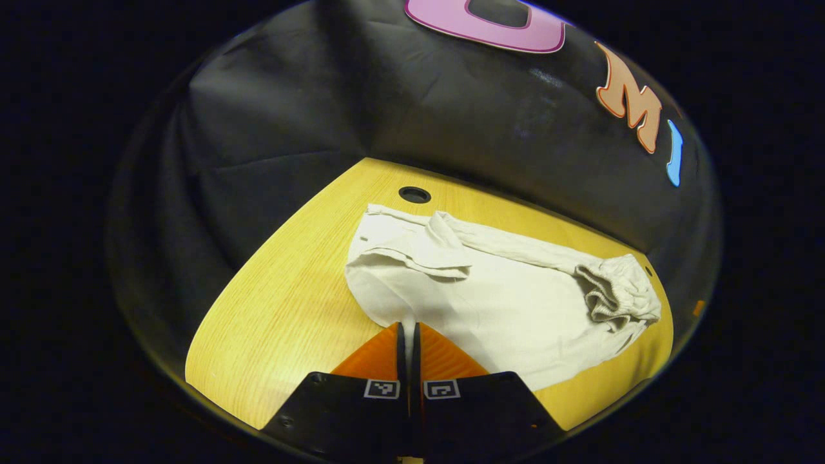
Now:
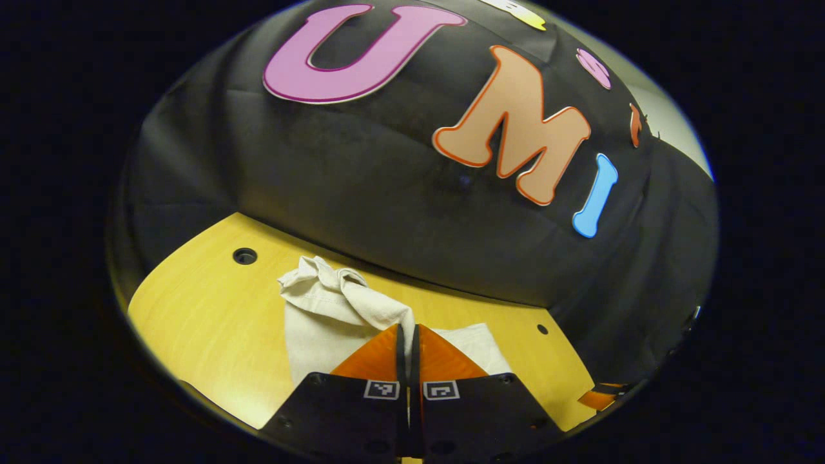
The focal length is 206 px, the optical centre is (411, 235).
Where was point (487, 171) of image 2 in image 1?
[623, 121]
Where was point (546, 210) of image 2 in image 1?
[652, 157]
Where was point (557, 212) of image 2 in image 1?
[658, 161]
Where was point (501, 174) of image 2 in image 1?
[630, 125]
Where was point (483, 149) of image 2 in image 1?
[620, 105]
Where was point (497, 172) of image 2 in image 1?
[628, 123]
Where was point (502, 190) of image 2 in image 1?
[630, 137]
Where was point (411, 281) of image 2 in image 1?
[566, 216]
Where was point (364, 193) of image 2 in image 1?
[548, 128]
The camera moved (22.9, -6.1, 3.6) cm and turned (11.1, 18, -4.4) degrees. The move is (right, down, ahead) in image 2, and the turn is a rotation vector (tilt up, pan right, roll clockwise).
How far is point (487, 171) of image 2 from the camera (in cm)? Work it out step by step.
In image 1: (623, 121)
Lens distortion: too large to triangulate
Depth ≈ 29.1 cm
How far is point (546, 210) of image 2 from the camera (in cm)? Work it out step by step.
In image 1: (652, 157)
Lens distortion: too large to triangulate
Depth ≈ 33.7 cm
